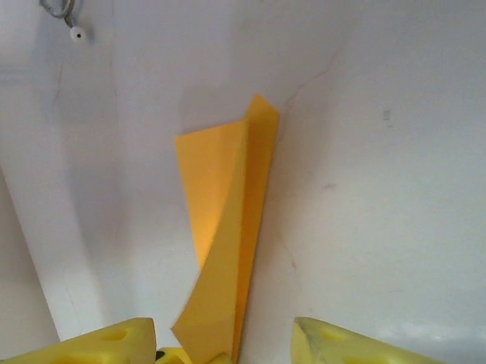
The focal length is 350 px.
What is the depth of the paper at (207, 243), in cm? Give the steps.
Real size ~ 12.3 cm
Edges: (188, 356), (228, 124)
Size in the image = sqrt((228 - 188)**2 + (356 - 124)**2) = 235 px
Depth = focal length * real size / size in the image = 350 * 12.3 / 235 = 18.3 cm
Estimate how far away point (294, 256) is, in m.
0.169
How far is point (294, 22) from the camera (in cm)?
13.7
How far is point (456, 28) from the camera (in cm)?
10.0
